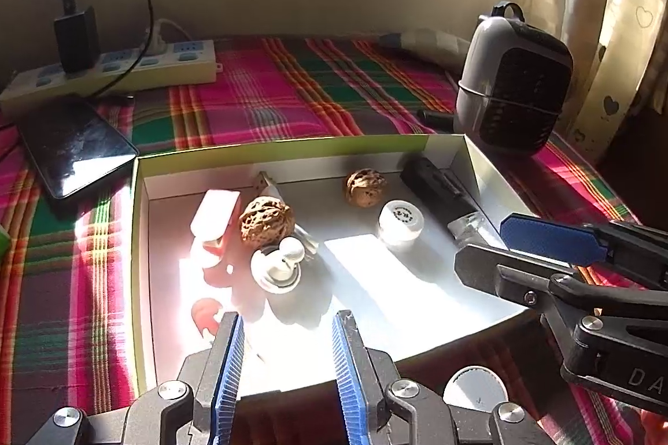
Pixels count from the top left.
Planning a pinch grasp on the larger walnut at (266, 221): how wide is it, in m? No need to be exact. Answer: About 0.03m
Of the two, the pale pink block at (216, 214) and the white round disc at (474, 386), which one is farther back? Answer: The pale pink block
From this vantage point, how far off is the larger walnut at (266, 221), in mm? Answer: About 181mm
